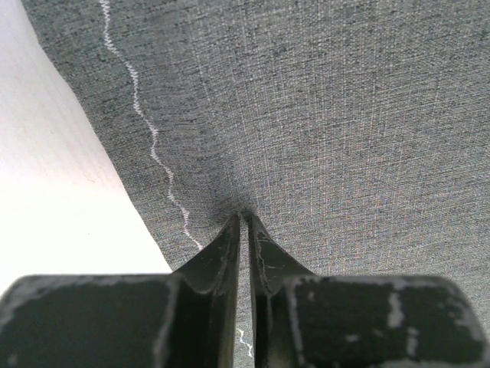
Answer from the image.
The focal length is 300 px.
Does the cloth at (x=331, y=118) appear on the left or right relative to the tool tip?

right

please estimate depth for the cloth at (x=331, y=118)
Answer in inches. Roughly is fine.

5

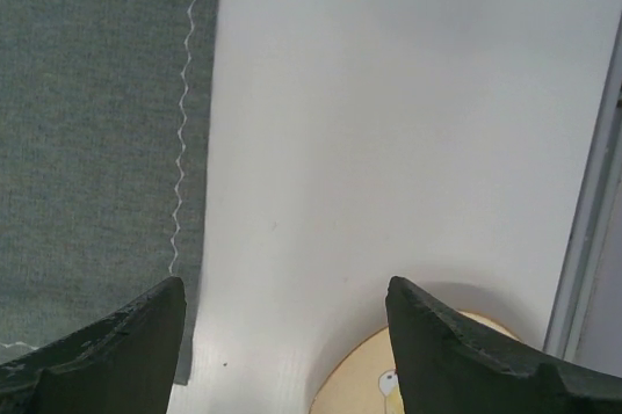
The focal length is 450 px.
Does the cloth at (x=63, y=69) appear on the left or right relative to the tool tip?

left

please estimate depth for the cloth at (x=63, y=69)
Answer in inches. Roughly is fine.

13

